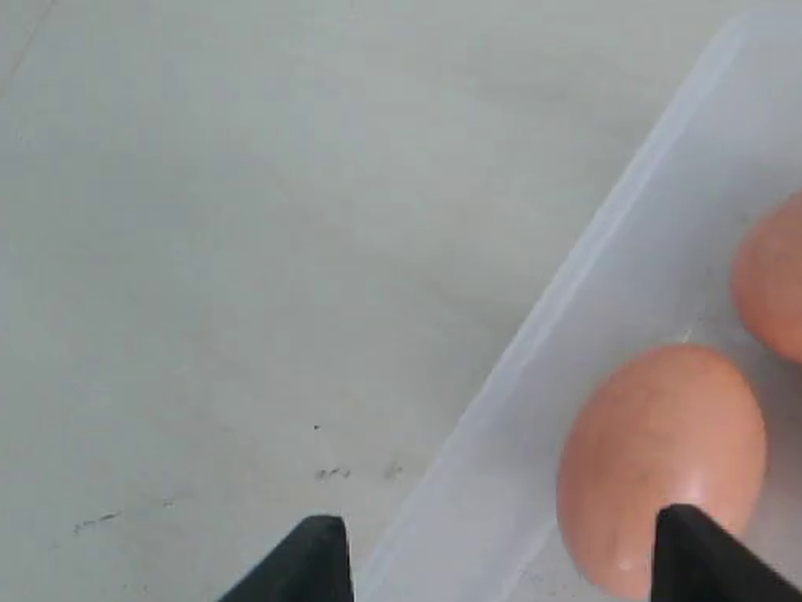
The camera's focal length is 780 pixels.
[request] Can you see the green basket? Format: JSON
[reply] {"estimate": false}
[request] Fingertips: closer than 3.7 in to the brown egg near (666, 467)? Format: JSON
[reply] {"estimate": true}
